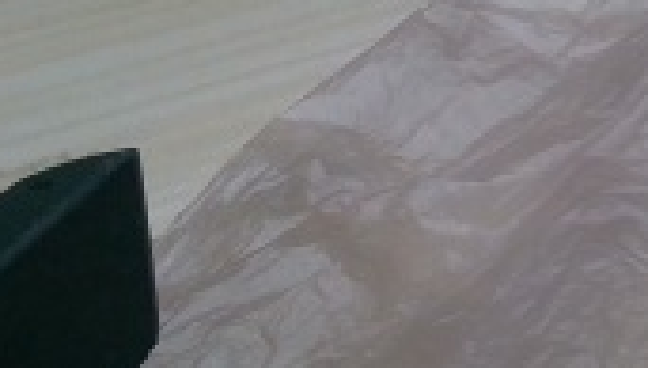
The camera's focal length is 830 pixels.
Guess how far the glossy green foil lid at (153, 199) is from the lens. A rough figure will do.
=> I don't see any glossy green foil lid in this image.
Where in the image do you see a thin pinkish plastic bag, and how far from the camera (in cm)?
=> (585, 294), 15 centimetres
What's the straight distance from the surface at (130, 62) over to the surface at (267, 324)? A rough figure will do.
=> Around 7 centimetres
what is distance of the surface at (229, 153) to the camera
A rough figure will do.
=> Around 17 centimetres
